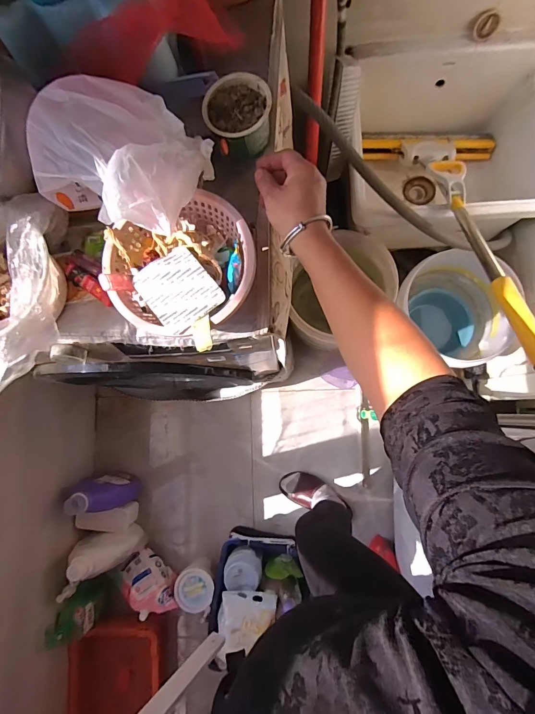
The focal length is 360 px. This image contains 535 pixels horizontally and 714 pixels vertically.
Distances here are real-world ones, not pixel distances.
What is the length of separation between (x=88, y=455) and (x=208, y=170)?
3.846ft

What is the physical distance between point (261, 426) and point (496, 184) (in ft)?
3.371

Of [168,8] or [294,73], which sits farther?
[294,73]

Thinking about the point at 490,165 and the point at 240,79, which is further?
the point at 490,165

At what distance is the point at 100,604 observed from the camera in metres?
1.173

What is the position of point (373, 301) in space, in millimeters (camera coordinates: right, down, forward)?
(105, -56, 360)

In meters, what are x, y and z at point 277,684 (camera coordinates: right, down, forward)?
(0.007, 0.210, 0.232)

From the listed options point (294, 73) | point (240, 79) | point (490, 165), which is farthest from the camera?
point (490, 165)

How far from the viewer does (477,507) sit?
20.0 cm

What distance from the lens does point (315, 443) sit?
1266 mm

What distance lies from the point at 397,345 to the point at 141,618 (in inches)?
43.97

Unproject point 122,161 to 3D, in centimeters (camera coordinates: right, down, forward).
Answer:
(-13.3, -18.0, 33.4)

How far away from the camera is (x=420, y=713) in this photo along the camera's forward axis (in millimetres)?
153

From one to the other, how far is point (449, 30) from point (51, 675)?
6.400ft

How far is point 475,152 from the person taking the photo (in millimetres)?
1067

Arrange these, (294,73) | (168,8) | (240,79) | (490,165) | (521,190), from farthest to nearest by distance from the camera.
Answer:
(490,165) > (521,190) > (294,73) > (240,79) > (168,8)

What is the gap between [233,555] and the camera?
109.5 cm

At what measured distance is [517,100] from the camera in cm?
94.5

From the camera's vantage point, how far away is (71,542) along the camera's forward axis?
3.742 feet

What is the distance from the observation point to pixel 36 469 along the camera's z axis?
1.048m

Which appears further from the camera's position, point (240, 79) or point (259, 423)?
point (259, 423)

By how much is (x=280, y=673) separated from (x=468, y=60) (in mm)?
1225

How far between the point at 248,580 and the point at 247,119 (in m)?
1.116
